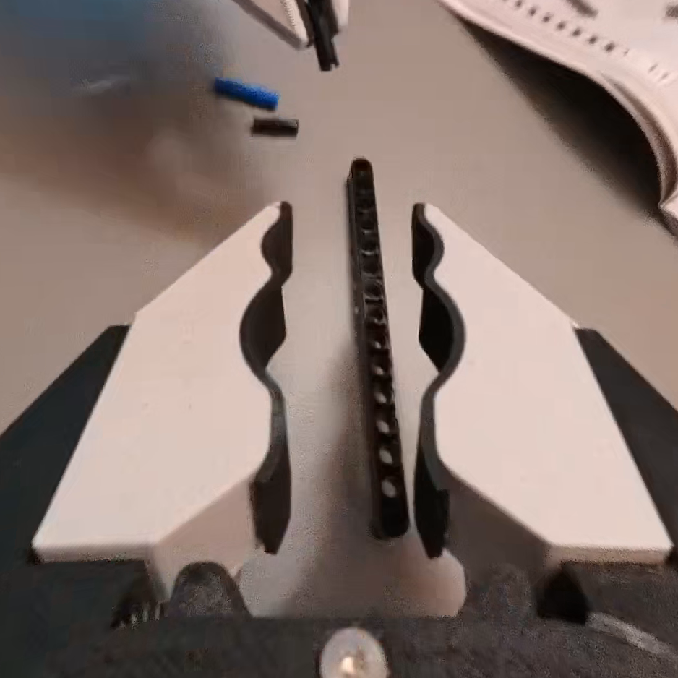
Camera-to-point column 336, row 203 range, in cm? Its depth is about 19.6 centimetres.
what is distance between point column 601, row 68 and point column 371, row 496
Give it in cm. Just about 17.0 centimetres.
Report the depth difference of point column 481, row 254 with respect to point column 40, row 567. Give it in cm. 4.4 centimetres, approximately.
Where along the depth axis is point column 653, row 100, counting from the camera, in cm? Somewhere near 19.2 centimetres.
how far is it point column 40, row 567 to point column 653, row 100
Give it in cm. roughly 21.9 centimetres
